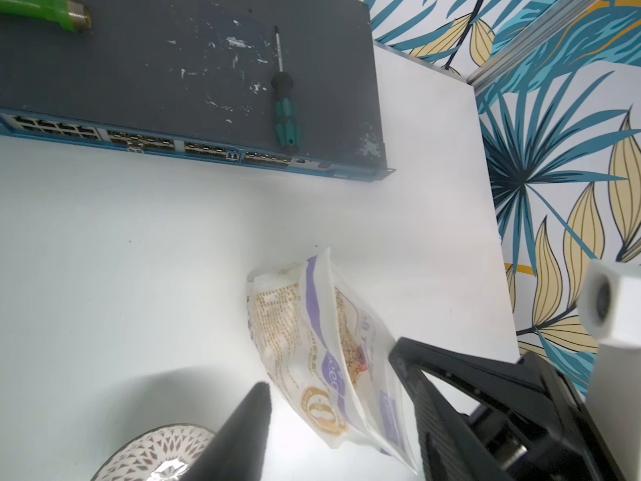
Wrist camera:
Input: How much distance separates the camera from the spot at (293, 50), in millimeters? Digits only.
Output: 381
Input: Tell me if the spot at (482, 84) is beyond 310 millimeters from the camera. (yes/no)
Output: yes
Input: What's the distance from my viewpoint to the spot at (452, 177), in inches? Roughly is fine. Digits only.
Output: 21
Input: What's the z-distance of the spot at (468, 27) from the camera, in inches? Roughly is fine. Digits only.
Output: 21
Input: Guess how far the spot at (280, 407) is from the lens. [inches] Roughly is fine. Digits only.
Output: 13
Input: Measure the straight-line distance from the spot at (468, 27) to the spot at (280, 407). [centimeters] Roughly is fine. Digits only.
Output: 72
